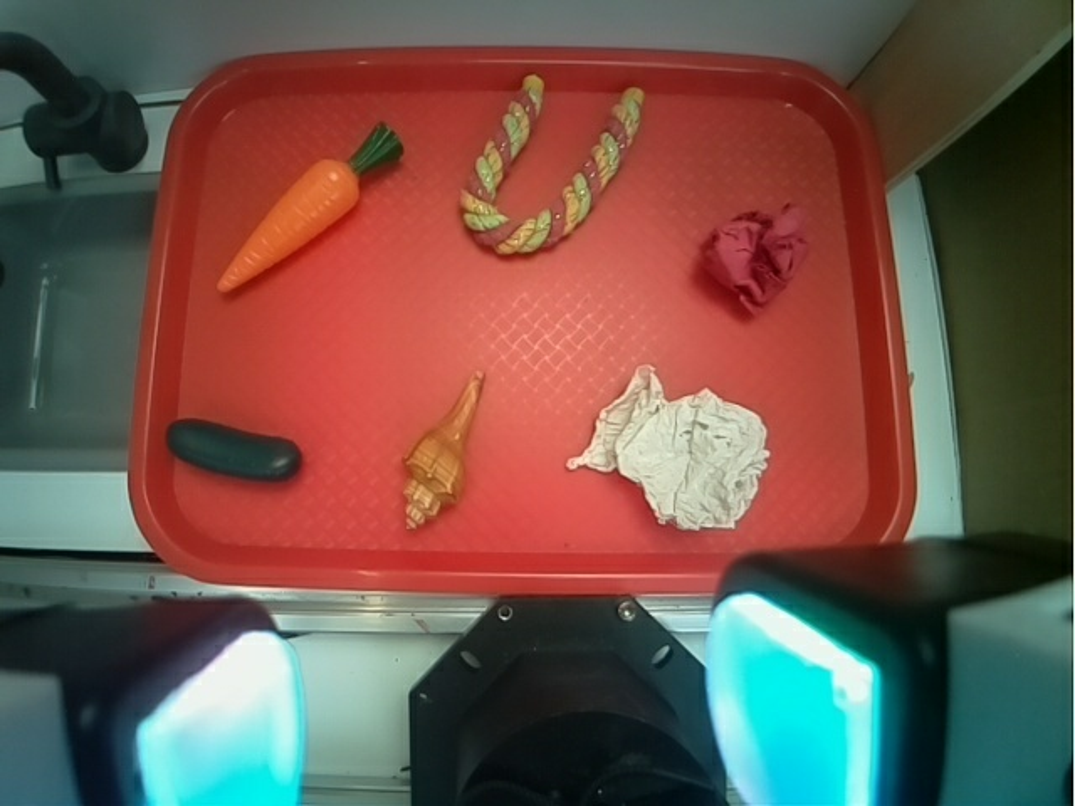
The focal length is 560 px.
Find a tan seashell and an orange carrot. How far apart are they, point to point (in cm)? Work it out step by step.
Tan seashell: pixel (442, 455), depth ≈ 26.3 cm
Orange carrot: pixel (298, 217), depth ≈ 28.4 cm
Gap across the image ≈ 14.5 cm
Depth gap = 28.4 − 26.3 = 2.1 cm
Distance = √(gap across the image² + depth gap²) = √(14.5² + 2.1²) = 14.7 cm
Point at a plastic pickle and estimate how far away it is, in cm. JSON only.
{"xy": [234, 452], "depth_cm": 26.9}
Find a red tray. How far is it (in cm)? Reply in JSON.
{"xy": [857, 336], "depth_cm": 29.6}
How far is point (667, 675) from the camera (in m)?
0.258
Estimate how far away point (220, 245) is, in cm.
30.1
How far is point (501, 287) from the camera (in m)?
0.295
